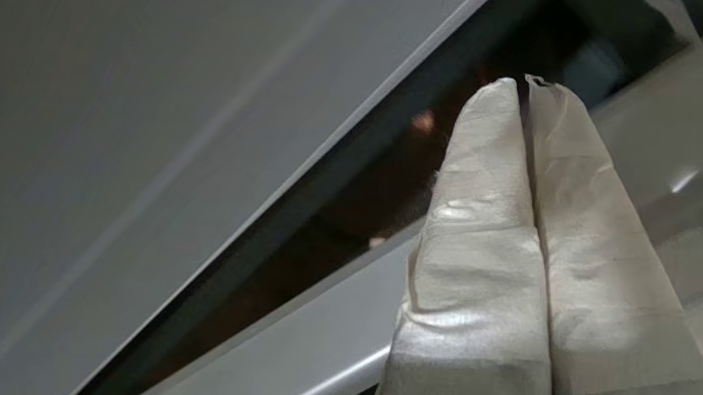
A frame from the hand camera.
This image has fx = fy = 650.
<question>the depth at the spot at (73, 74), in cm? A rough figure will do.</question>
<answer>32</answer>
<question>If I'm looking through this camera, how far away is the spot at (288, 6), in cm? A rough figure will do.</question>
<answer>24</answer>
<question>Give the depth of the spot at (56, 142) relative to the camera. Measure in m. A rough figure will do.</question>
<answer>0.31</answer>
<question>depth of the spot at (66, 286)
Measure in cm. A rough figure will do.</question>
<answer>28</answer>
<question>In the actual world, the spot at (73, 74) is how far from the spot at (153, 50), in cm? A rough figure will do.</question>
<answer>6</answer>
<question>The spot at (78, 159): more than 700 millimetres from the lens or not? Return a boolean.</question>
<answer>false</answer>
